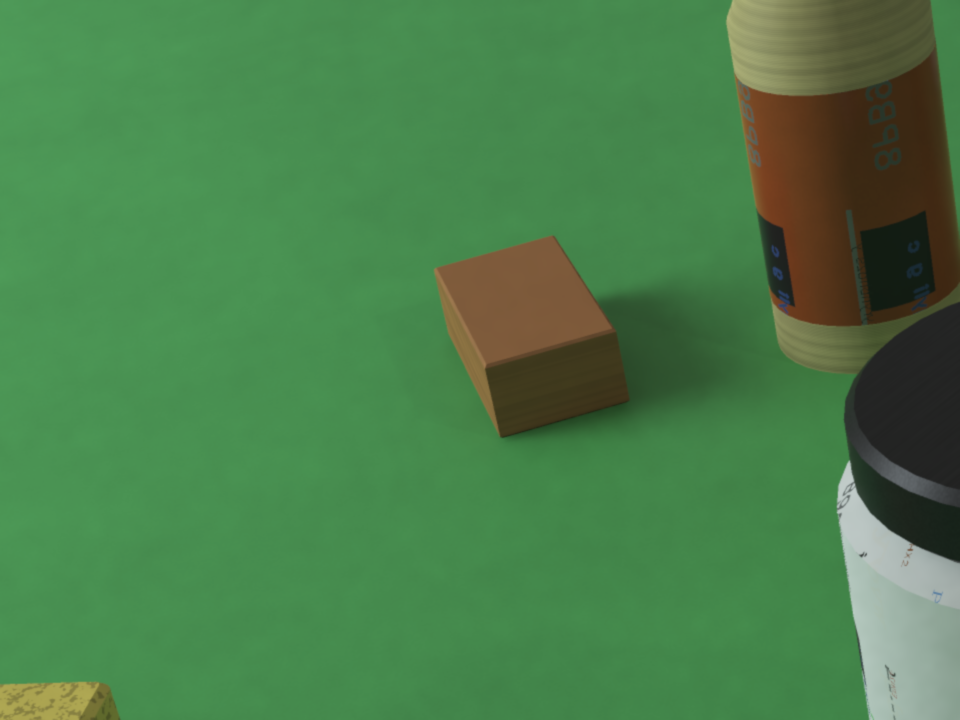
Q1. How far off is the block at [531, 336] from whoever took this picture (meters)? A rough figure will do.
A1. I'd estimate 0.69 meters.

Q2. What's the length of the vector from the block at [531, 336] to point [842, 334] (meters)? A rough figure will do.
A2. The distance is about 0.09 meters.

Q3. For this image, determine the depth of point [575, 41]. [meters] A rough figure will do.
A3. Looks like 0.95 meters.

